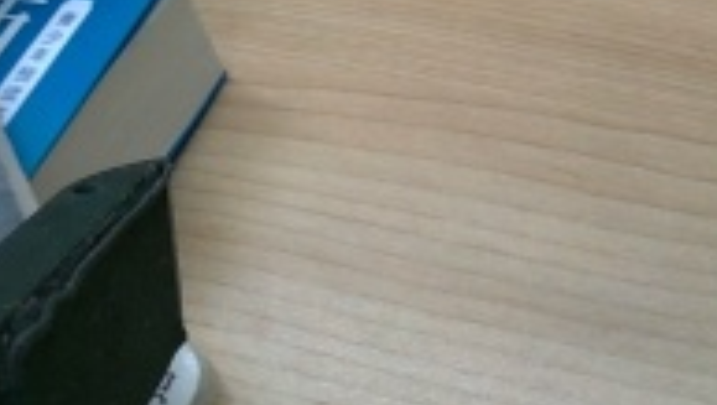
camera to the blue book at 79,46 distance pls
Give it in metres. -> 0.172
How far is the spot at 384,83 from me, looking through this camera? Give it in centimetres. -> 20.6
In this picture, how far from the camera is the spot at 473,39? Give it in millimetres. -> 207
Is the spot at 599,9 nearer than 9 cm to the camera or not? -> no
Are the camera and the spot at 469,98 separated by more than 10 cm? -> yes
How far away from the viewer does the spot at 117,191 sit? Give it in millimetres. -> 90
